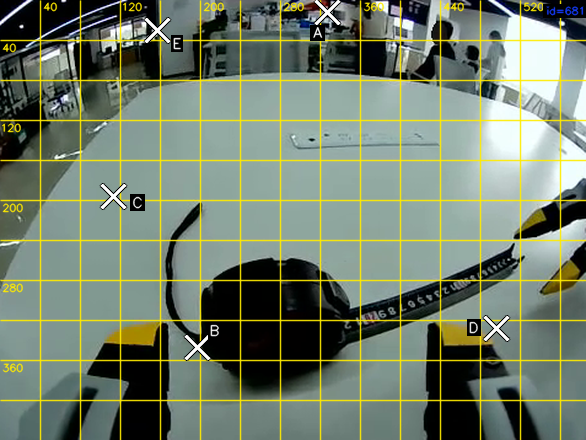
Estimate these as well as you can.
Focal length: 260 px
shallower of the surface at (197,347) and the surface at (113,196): surface at (197,347)
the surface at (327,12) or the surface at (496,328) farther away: surface at (327,12)
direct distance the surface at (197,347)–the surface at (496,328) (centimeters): 26.1
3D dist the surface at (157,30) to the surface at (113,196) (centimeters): 533.2
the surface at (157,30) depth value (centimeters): 348.0
